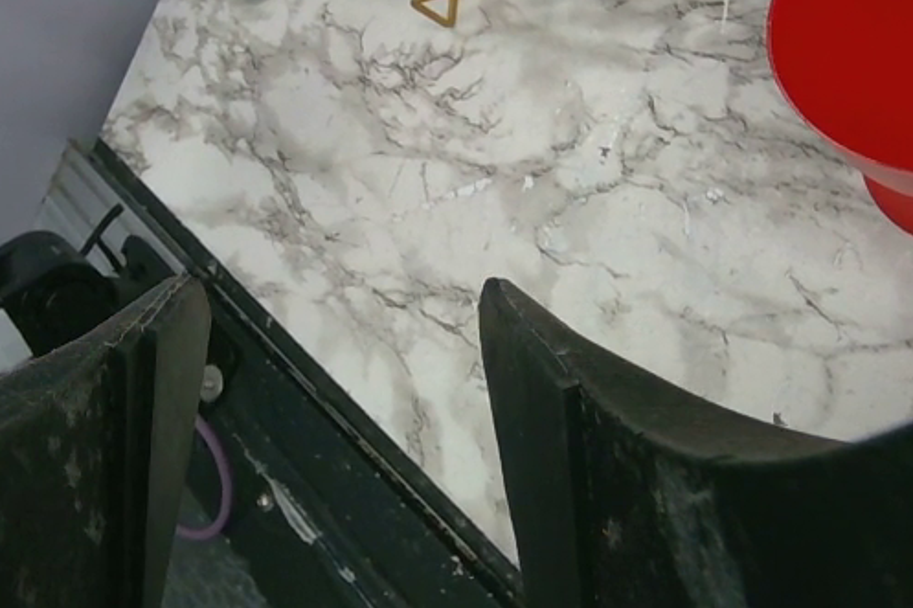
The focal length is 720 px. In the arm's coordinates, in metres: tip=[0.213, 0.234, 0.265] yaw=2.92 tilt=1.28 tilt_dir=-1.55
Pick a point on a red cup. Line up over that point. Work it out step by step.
Red cup: at (858, 30)
Spot straight below the gripper: (708, 373)
Gap right in the picture ≈ 0.093 m
Gap up in the picture ≈ 0.080 m
Picture right, in the arm's axes = (cos(yaw), sin(yaw)) = (cos(2.92), sin(2.92)) = (-0.976, 0.220)
Picture up, in the arm's axes = (-sin(yaw), cos(yaw)) = (-0.220, -0.976)
Move = gap right × picture right + gap up × picture up = 0.093 × (-0.976, 0.220) + 0.080 × (-0.220, -0.976) = (-0.108, -0.058) m
Goal = tip + move = (0.213, 0.234) + (-0.108, -0.058) = (0.105, 0.176) m
Distance to move = √((-0.108)² + (-0.058)²) = 0.123 m
Lined up before moving (within 0.02 m)? 0.123 ≥ 0.02, so no
